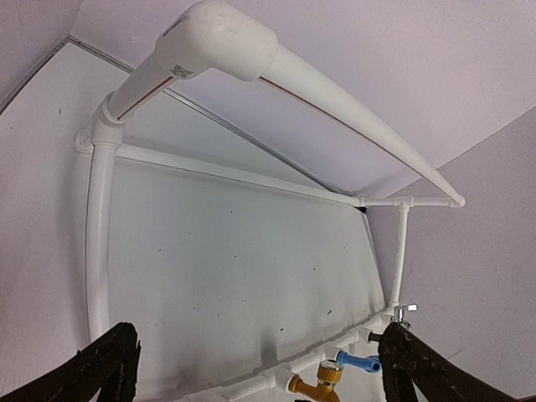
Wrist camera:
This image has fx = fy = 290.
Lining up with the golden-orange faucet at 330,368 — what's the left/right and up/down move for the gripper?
Right by 103 mm and down by 303 mm
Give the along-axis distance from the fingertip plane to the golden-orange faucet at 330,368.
About 157 mm
